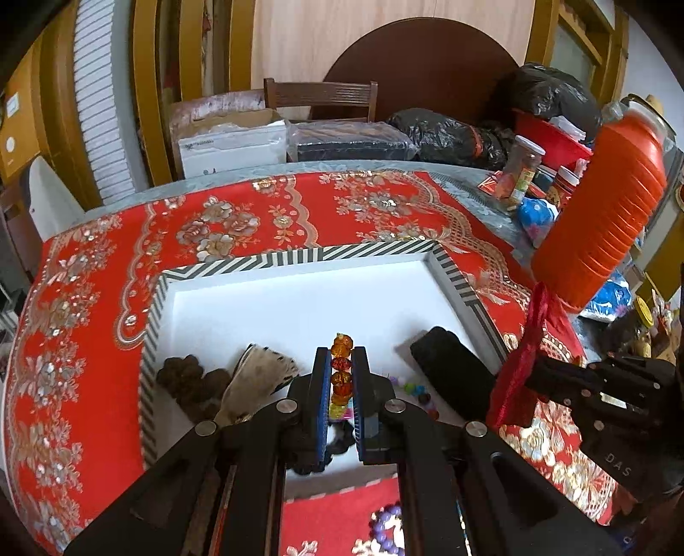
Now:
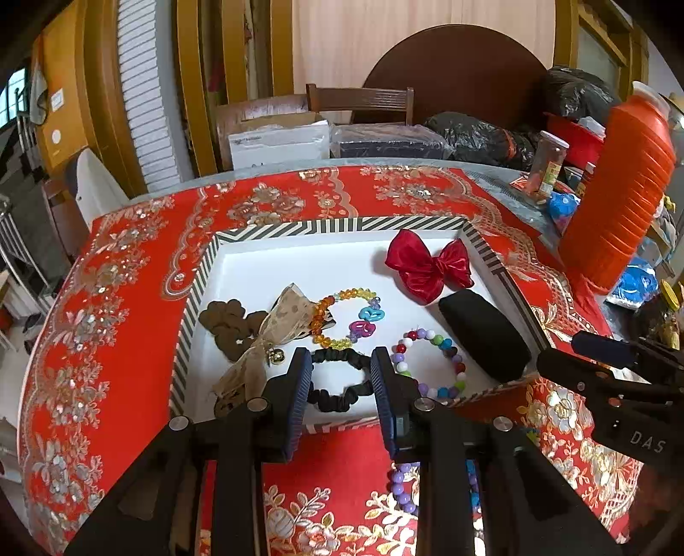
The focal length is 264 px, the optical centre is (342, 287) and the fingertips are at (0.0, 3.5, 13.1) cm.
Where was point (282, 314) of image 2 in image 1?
[245, 380]
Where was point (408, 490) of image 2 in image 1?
[390, 536]
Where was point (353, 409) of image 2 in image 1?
[328, 469]
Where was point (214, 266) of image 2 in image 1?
[164, 311]
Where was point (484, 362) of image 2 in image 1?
[456, 402]
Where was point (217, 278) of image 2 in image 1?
[170, 325]
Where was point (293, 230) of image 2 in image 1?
[246, 265]
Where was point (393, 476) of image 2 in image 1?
[374, 526]
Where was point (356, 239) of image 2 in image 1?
[317, 270]
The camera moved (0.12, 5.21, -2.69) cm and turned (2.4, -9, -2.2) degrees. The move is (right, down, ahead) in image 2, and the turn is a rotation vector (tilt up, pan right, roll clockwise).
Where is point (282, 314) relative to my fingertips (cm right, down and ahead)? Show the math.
Same point in image 1: (245, 380)
Lens distortion: too large to triangulate
Depth ≈ 21.5 cm
Right of the camera ≈ -5.0 cm
Down from the camera ≈ 2.3 cm
Offset = (right, down, depth) - fingertips = (-5.0, 2.3, 21.5) - (0.0, 3.5, 13.1) = (-5.0, -1.2, 8.4) cm
Between the fingers? no
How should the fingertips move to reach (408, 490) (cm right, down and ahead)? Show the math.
Same point in image 1: (390, 536)
Lens distortion: too large to triangulate
Depth ≈ 14.5 cm
Right of the camera ≈ 4.8 cm
Down from the camera ≈ 14.7 cm
Offset = (right, down, depth) - fingertips = (4.8, 14.7, 14.5) - (0.0, 3.5, 13.1) = (4.8, 11.2, 1.4) cm
Between the fingers? no
